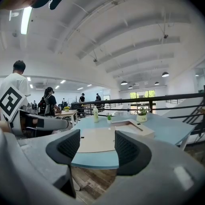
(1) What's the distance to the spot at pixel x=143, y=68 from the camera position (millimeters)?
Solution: ~4410 mm.
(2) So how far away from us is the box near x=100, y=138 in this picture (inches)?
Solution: ~16.6 in.
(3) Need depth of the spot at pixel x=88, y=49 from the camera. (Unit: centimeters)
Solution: ~240.6 cm.
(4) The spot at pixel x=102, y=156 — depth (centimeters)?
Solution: ~25.8 cm.
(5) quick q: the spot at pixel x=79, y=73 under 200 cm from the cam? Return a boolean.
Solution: False
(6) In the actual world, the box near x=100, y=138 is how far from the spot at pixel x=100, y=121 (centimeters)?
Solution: ~37.3 cm.
